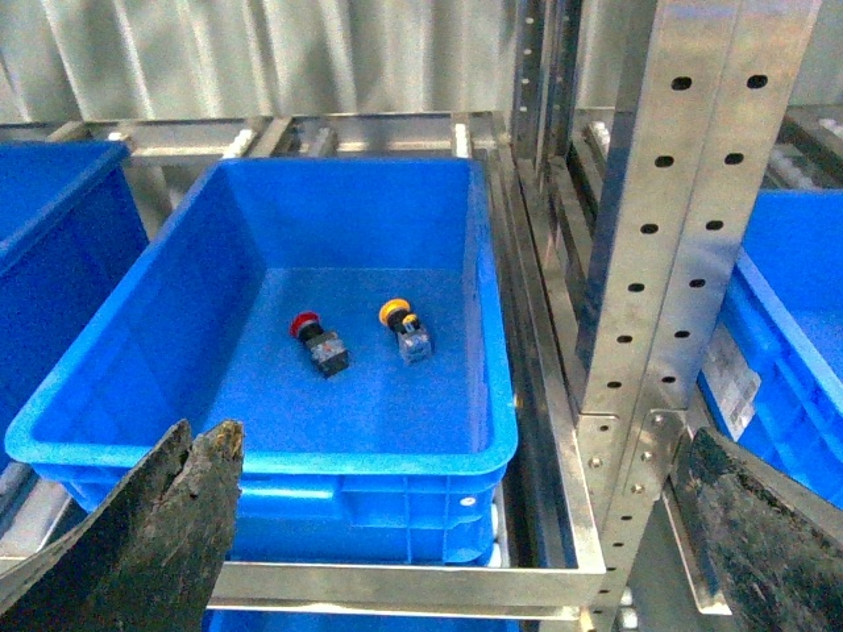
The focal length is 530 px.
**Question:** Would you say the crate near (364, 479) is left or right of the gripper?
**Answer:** left

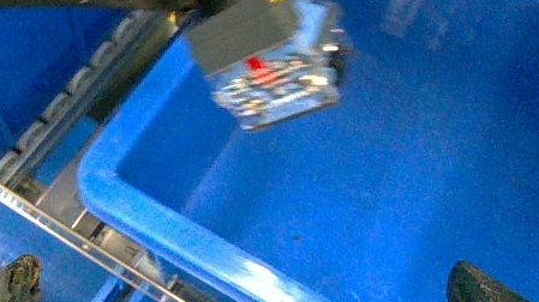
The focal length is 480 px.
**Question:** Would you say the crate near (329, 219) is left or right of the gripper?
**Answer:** right

